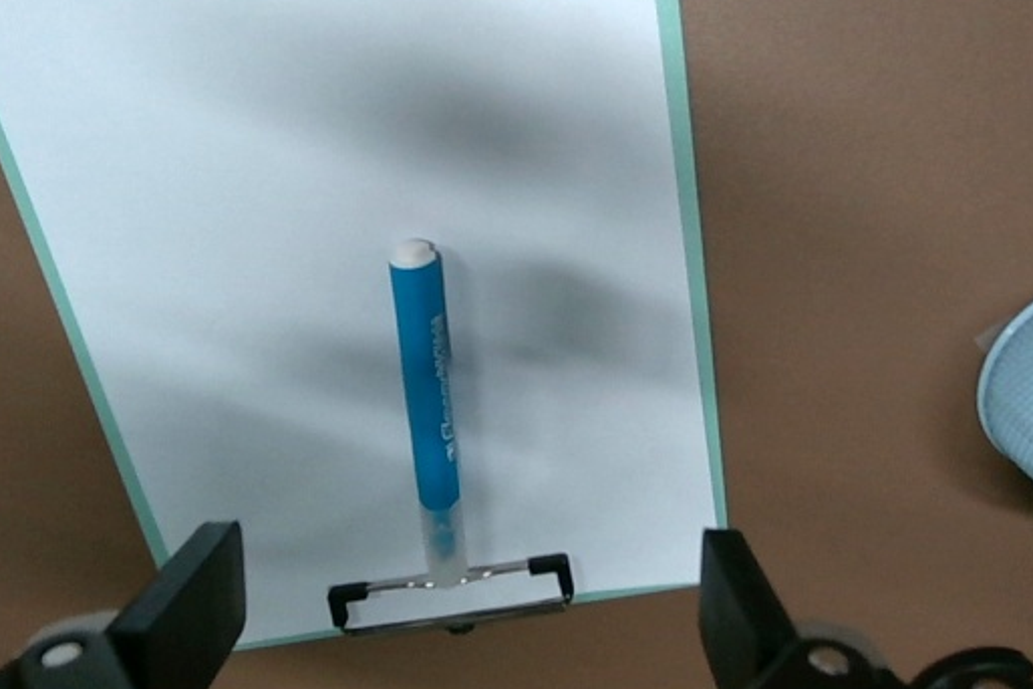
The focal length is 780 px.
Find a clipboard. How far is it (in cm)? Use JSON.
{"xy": [282, 79], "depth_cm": 24.5}
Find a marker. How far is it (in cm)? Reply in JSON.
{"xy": [423, 409], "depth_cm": 26.8}
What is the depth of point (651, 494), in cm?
29.7
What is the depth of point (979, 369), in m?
0.28
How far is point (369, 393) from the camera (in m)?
0.28
